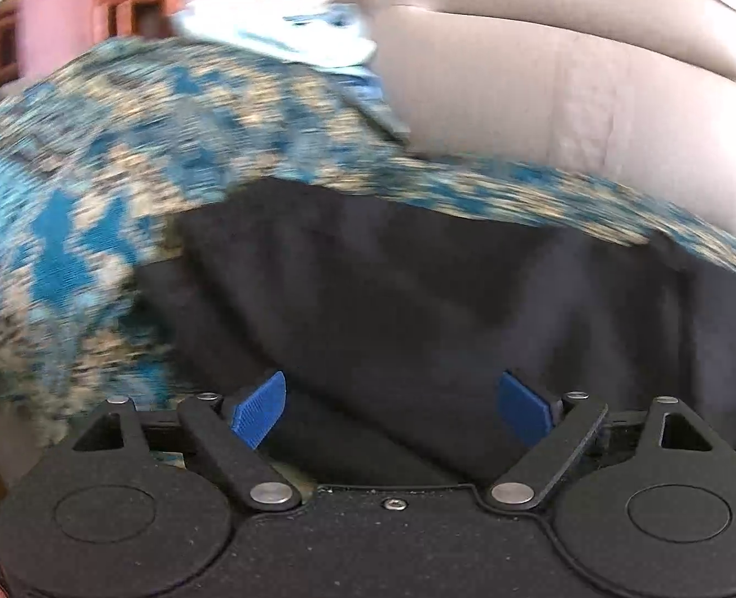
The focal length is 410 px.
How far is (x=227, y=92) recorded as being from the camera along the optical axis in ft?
1.232

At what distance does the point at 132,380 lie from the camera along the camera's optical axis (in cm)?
20.8

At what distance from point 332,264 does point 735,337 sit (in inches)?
11.44

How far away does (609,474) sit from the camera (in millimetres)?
60

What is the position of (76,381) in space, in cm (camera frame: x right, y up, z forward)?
(-17.8, -5.2, 20.1)

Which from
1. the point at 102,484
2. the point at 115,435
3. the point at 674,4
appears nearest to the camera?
the point at 102,484

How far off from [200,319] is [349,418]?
0.108m

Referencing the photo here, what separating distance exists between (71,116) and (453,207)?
357 mm

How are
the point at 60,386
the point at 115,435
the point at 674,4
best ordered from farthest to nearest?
1. the point at 674,4
2. the point at 60,386
3. the point at 115,435

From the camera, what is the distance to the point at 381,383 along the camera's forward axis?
19.9cm

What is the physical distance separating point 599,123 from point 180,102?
1.686 feet

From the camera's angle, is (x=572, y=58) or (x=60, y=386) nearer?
(x=60, y=386)

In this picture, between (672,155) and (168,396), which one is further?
(672,155)

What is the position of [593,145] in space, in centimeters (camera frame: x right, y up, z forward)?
(30.7, 20.9, 47.6)

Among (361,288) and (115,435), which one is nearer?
(115,435)

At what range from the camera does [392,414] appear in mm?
185

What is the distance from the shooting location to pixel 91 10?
691mm

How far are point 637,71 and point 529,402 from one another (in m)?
0.576

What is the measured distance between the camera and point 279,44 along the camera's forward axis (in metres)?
0.484

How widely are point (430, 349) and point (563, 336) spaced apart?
8.1 cm

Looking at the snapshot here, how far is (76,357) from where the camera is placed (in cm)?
20.5

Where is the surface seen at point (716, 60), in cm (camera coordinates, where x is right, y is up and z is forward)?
(53.9, 36.5, 38.3)

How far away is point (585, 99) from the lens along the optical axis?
458mm
